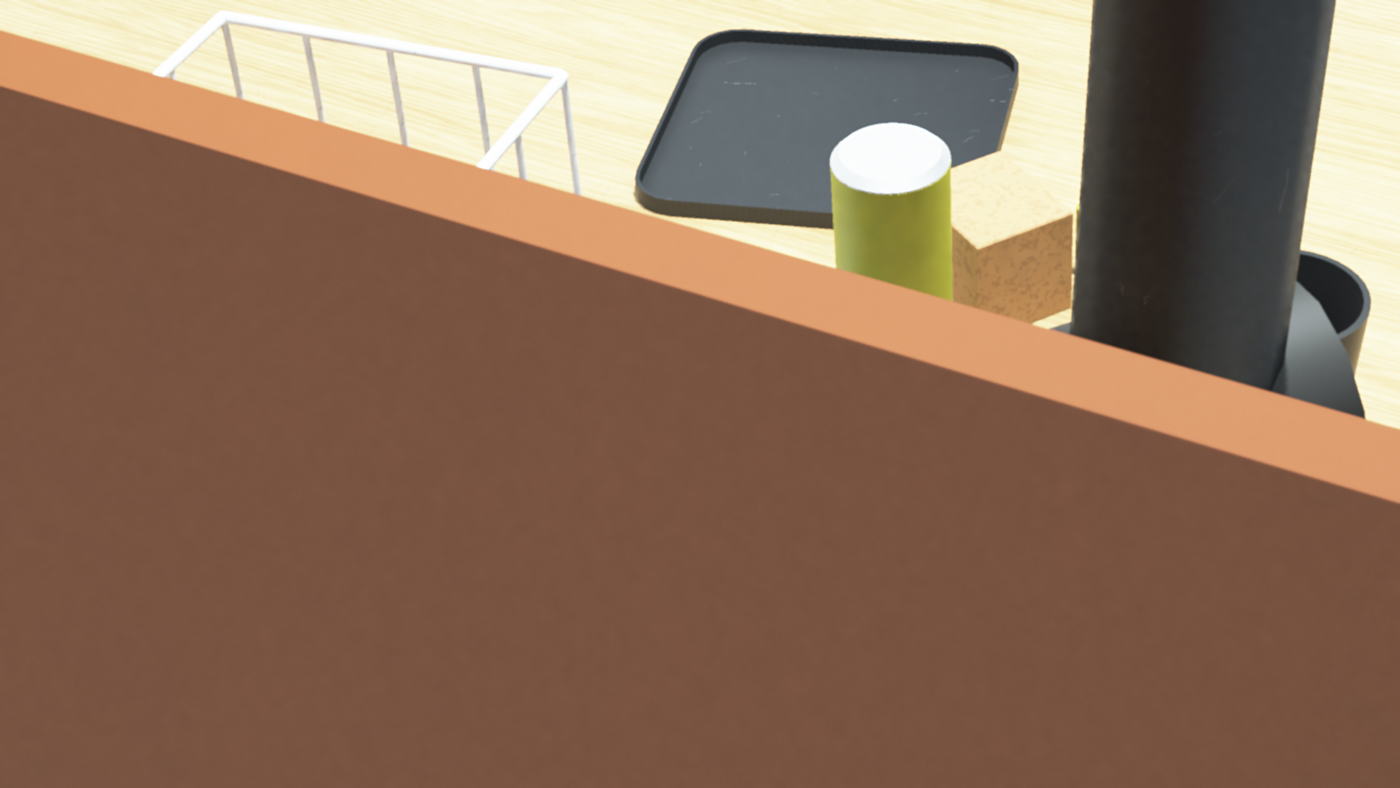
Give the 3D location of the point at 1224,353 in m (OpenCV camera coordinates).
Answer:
(0.178, -0.014, 0.863)

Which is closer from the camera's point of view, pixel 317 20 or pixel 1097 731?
pixel 1097 731

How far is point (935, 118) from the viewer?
1.377 m

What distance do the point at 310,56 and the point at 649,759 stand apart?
2.165ft

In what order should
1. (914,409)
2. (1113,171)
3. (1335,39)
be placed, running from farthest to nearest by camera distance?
(1335,39)
(1113,171)
(914,409)

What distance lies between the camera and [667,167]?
4.459ft

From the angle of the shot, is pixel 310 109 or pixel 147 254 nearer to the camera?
pixel 147 254

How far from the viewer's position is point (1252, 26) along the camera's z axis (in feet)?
2.536

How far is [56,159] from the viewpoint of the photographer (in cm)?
61.5

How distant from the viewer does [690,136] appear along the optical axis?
1.381m

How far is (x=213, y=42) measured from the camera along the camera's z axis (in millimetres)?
1504

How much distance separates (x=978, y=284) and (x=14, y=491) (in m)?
0.589

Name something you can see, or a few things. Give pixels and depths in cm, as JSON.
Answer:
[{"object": "tray", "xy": [798, 106], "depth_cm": 139.7}]

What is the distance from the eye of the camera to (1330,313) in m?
1.077

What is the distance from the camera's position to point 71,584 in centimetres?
73.3

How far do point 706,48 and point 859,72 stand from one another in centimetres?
9.2

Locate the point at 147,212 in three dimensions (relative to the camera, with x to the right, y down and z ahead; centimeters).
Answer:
(-13.2, -4.3, 60.8)

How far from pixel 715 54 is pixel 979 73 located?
5.96 inches
